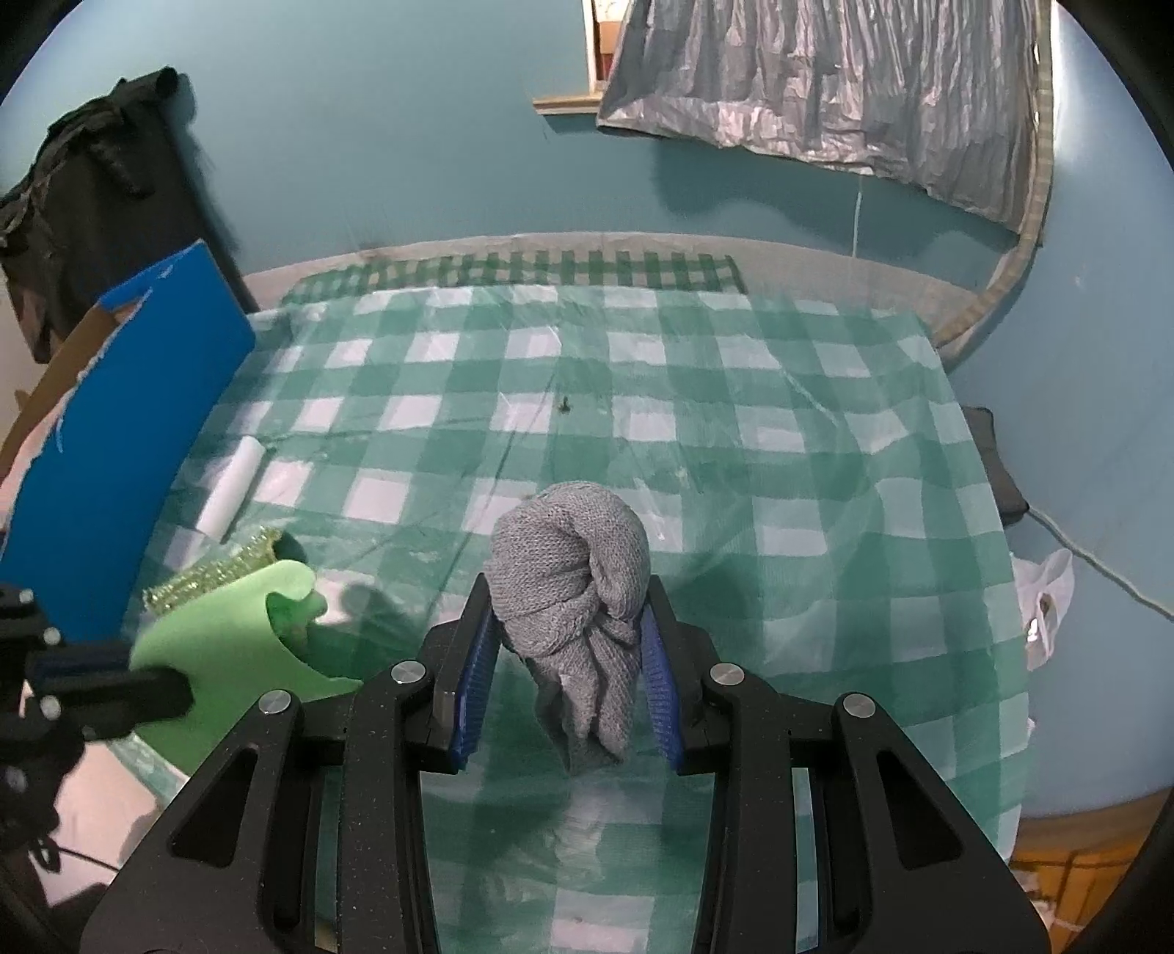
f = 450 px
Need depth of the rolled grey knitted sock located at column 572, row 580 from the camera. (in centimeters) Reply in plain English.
The z-distance from the camera to the rolled grey knitted sock located at column 572, row 580 is 9.9 cm.

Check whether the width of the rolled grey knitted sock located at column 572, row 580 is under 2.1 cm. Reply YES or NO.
NO

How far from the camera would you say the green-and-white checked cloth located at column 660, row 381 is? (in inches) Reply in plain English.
Measured from the camera, the green-and-white checked cloth located at column 660, row 381 is 9.8 in away.

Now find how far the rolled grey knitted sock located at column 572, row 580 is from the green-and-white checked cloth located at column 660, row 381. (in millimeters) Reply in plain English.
distance from the green-and-white checked cloth located at column 660, row 381 to the rolled grey knitted sock located at column 572, row 580 is roughly 175 mm

